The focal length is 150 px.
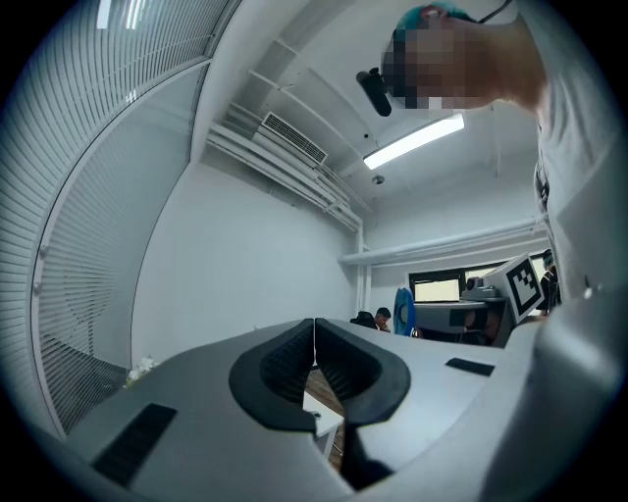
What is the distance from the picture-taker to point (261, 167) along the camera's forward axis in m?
1.624

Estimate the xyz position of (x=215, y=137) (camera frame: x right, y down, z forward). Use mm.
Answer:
(-1062, -1214, 1201)

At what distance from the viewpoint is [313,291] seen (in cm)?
221.8

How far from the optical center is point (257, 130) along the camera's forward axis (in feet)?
4.310

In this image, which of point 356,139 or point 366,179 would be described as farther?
point 366,179

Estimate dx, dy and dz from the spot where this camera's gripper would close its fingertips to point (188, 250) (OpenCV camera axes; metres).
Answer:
(-1.262, -0.044, 1.125)

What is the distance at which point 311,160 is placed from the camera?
5.498 feet

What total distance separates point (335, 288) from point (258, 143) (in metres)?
2.423

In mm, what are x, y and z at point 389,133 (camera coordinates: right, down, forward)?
(1021, -1572, 1577)

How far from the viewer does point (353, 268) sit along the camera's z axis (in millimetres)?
3064

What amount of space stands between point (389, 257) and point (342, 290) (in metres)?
1.052

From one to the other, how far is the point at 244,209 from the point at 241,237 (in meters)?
0.377

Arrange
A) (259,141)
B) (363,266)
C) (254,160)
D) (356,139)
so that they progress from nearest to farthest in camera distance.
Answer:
1. (259,141)
2. (254,160)
3. (356,139)
4. (363,266)

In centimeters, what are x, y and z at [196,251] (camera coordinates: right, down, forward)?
(-119.7, 2.0, 129.0)

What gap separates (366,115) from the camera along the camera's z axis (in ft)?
4.645

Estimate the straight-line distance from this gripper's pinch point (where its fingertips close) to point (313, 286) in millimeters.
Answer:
2189

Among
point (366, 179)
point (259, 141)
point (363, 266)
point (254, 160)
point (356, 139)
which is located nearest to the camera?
point (259, 141)

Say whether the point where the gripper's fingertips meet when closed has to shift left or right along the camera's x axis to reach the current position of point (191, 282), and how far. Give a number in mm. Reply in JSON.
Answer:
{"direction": "left", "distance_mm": 1206}

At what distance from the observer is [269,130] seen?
131.8 cm

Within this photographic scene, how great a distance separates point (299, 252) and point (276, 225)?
51.9cm

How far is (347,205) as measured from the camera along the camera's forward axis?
95.14 inches

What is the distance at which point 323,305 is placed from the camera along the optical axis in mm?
2294

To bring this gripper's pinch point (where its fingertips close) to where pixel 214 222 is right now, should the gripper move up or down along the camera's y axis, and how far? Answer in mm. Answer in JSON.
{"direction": "up", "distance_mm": 361}

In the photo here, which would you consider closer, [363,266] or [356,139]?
[356,139]

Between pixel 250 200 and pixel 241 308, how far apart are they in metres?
1.341

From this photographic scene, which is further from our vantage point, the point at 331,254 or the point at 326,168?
the point at 331,254

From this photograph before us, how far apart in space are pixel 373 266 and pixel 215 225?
8.397ft
